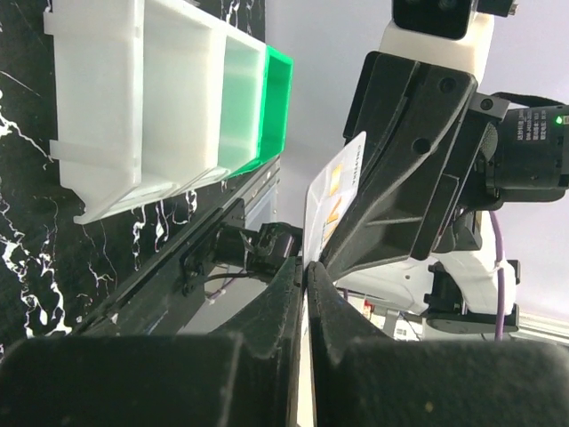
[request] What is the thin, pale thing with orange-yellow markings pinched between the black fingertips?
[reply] A card
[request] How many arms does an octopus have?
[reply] An octopus has eight arms.
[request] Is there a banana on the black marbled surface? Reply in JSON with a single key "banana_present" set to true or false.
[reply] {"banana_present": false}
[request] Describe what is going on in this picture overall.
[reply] A dark robot gripper is holding a thin, pale card by its edge, with another black robot arm in view beside it. Next to it, a row of open white bins and a green one sits on a black surface with white marble-like veins. A pale, creased sheet or curtain hangs in the background.
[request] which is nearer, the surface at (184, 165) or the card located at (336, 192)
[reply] When the surface at (184, 165) and the card located at (336, 192) are compared by distance to the camera, the closer is the card located at (336, 192).
